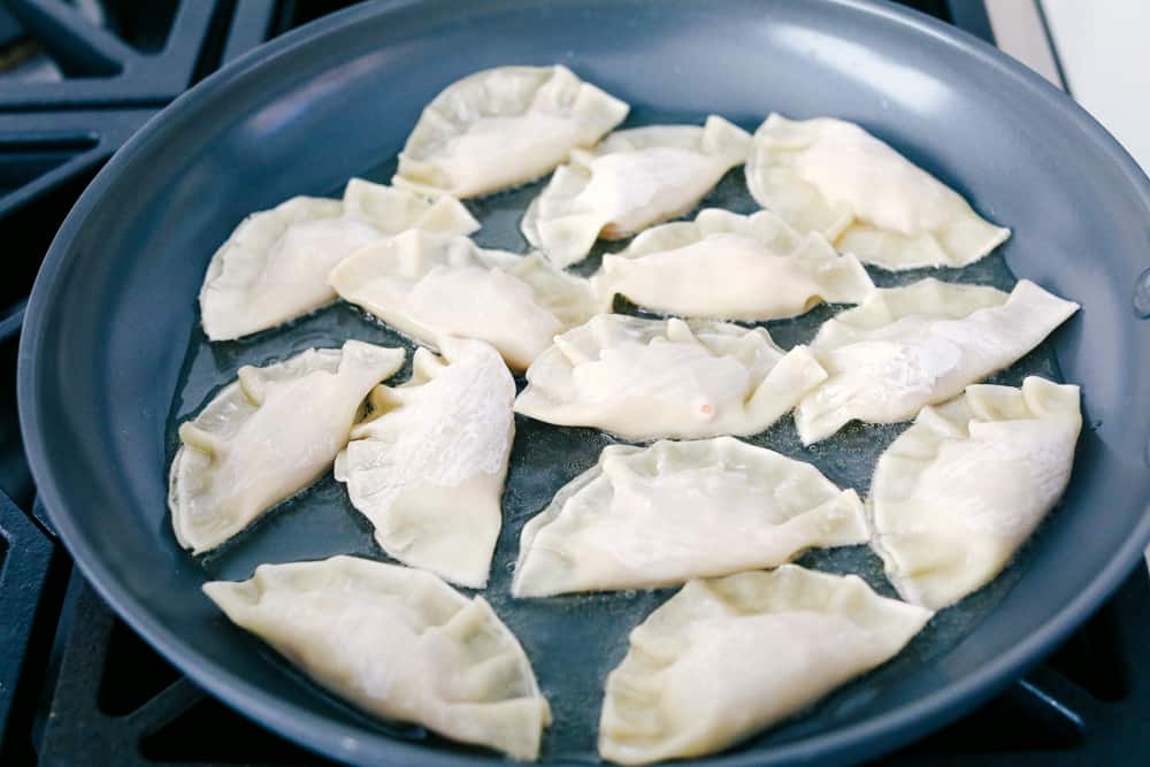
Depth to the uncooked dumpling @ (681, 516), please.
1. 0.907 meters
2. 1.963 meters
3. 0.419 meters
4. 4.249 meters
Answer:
3
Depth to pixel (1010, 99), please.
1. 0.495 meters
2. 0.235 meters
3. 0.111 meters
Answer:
1
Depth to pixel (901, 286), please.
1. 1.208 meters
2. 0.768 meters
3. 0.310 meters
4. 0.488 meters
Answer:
4
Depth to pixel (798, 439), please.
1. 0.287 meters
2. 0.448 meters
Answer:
2
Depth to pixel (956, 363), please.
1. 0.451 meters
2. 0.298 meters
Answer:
1
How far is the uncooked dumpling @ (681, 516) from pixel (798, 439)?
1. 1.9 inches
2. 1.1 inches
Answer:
1
